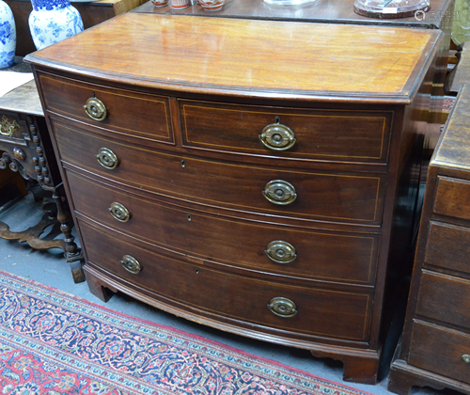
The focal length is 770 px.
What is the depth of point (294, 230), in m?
2.169
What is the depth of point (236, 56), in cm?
218.4
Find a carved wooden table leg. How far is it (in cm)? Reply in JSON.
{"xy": [69, 238], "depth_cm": 288.9}
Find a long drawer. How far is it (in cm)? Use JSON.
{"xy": [229, 181], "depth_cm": 215.3}
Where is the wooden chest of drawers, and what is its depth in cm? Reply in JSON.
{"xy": [245, 169], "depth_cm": 211.0}
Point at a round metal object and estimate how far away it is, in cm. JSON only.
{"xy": [277, 137], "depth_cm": 201.3}
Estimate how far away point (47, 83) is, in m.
2.338
